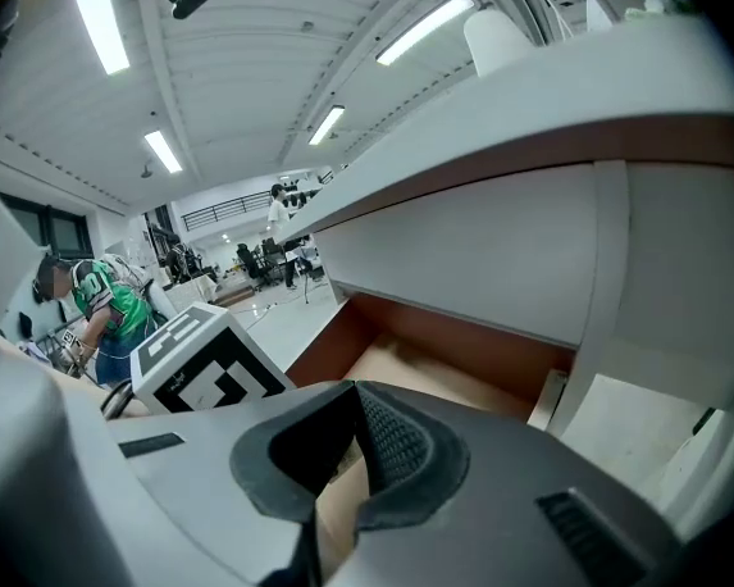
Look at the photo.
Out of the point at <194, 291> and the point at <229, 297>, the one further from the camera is the point at <229, 297>.
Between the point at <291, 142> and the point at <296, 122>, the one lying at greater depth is the point at <291, 142>.
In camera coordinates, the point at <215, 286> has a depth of 2.49 m.
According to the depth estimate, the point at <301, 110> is 2.35 m from the camera.
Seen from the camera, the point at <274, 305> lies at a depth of 2.60 m.
